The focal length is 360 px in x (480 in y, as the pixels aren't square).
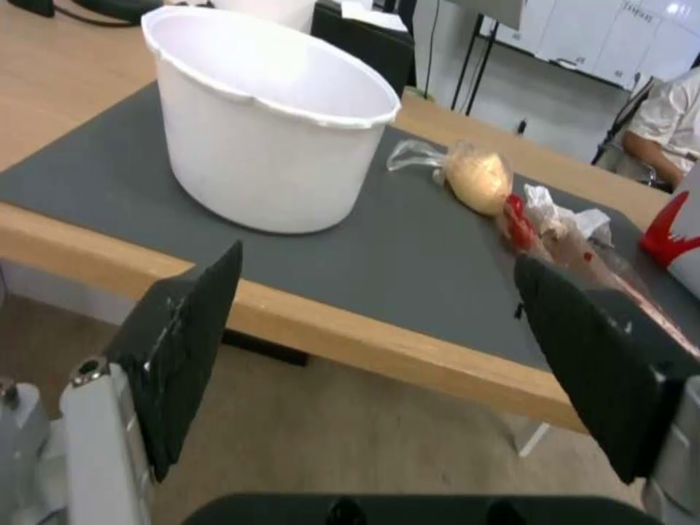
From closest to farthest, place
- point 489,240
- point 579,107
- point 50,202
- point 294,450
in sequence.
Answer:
point 50,202
point 489,240
point 294,450
point 579,107

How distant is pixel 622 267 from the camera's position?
1.481ft

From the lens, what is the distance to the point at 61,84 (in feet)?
1.251

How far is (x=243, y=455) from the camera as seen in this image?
39.06 inches

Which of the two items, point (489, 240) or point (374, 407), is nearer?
point (489, 240)

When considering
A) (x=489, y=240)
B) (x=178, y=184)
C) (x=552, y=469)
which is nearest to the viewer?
(x=178, y=184)

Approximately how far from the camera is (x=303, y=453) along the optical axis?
1.039 meters

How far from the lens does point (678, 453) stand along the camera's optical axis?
0.071 metres

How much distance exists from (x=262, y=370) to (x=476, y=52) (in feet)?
7.780

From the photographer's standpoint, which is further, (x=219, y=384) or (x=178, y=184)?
(x=219, y=384)

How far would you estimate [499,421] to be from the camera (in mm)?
1318

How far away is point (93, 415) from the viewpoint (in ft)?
0.217

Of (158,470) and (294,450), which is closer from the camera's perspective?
(158,470)

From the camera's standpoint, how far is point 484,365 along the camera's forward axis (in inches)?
11.08

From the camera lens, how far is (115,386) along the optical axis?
0.237 ft

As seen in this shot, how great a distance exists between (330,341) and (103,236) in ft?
0.582

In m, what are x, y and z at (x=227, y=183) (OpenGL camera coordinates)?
(-0.097, 0.047, -0.281)

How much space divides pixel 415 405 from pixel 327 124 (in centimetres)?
112.5

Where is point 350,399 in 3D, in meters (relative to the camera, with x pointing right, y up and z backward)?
(-0.002, -0.345, -1.195)

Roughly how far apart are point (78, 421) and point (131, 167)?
305mm

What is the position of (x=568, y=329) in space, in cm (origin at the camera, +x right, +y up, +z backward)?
(5.9, -1.4, -9.6)

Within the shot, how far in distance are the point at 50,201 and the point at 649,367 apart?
34.8 cm

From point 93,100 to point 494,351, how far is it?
0.448 metres
